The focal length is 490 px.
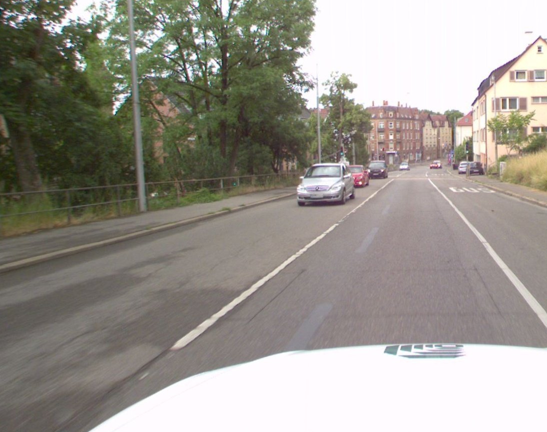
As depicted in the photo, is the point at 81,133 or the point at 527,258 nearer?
the point at 527,258

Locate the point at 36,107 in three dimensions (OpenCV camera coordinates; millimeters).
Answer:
(-6064, -2992, 15333)

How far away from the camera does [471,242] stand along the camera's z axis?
853 cm

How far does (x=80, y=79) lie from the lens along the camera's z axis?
56.6 ft

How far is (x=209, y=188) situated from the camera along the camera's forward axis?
958 inches

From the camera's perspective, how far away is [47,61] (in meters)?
14.3

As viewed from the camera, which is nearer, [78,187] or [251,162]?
[78,187]

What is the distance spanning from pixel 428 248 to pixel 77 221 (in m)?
10.0

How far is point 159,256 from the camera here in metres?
9.58

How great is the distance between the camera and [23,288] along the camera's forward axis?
8000 millimetres

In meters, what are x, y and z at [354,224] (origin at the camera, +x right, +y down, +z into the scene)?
(2.09, 0.22, 12.37)

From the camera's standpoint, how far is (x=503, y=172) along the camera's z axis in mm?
33224

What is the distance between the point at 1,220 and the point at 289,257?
7144mm

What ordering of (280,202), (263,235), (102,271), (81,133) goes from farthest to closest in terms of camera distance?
(280,202), (81,133), (263,235), (102,271)

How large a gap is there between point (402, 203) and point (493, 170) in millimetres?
26364

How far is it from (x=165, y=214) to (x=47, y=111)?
163 inches

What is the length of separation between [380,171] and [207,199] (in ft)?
94.2

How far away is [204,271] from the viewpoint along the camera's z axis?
8.08 metres

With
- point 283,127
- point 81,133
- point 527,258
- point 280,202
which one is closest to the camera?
point 527,258

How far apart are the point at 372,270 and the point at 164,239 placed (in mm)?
6380

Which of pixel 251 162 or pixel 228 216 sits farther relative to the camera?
pixel 251 162

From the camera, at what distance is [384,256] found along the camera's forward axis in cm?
792

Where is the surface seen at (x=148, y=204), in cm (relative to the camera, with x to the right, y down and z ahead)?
(-382, -44, 1801)
